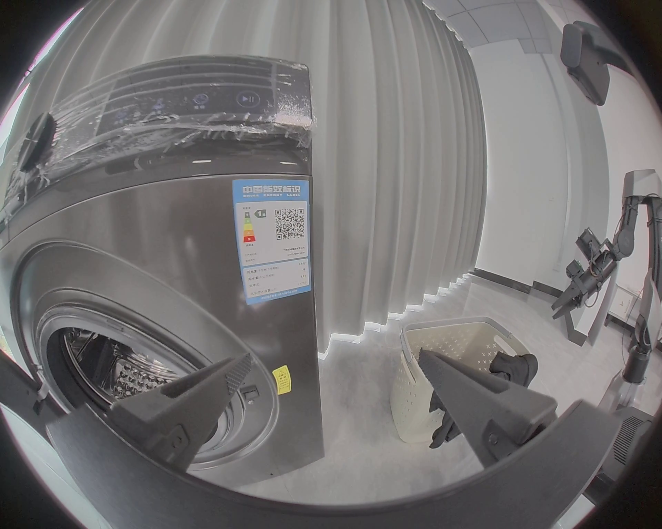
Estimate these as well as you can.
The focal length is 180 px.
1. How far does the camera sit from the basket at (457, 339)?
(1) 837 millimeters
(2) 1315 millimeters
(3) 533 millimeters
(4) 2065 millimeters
(3)
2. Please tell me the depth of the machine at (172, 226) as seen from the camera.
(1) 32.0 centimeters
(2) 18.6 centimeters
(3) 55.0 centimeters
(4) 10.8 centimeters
(4)
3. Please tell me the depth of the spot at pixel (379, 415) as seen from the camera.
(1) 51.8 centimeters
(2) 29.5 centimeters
(1)
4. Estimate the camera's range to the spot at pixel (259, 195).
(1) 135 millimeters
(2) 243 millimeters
(1)
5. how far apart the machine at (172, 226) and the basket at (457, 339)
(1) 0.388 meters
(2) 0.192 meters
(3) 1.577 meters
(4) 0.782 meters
(4)
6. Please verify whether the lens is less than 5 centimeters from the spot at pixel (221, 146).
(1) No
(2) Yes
(1)
